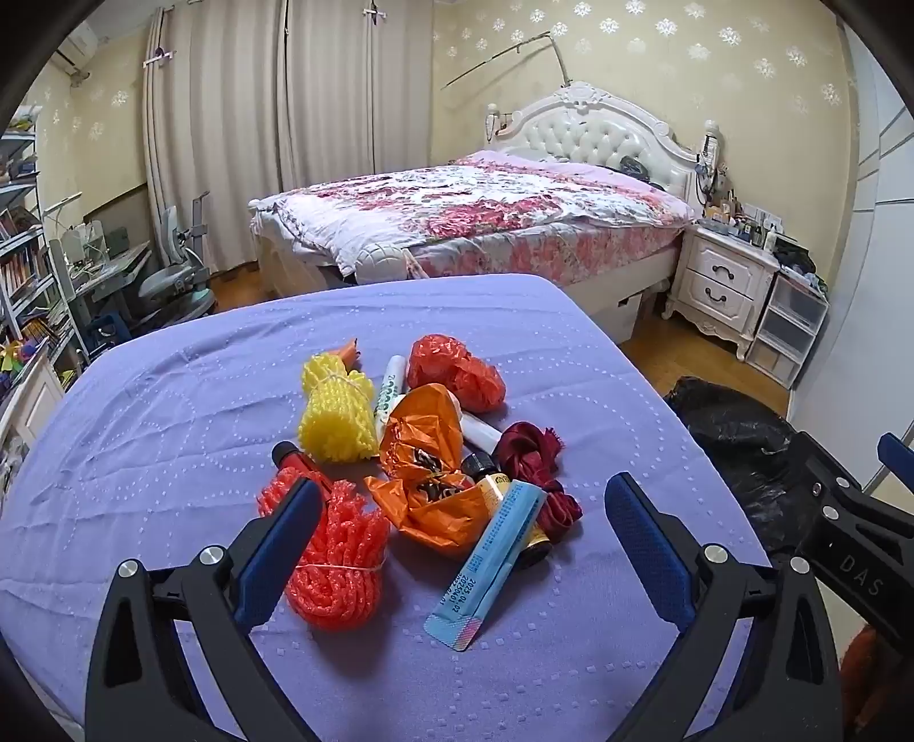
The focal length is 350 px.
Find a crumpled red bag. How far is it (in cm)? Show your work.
Location: (455, 371)
Opposite edges: (410, 354), (505, 393)
Apparent span = √((505 − 410)² + (393 − 354)²) = 103 px
Physical span ≈ 7.2 cm
Depth = focal length × physical span ÷ apparent span = 350 × 7.2 ÷ 103 = 24.5 cm
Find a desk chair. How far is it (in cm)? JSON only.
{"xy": [172, 286], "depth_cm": 150.6}
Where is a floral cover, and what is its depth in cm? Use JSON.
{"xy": [469, 212], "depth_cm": 78.3}
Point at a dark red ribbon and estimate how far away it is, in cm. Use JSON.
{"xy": [537, 468], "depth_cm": 19.4}
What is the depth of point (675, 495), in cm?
19.0
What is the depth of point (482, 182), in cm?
140.3
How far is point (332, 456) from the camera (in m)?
0.198
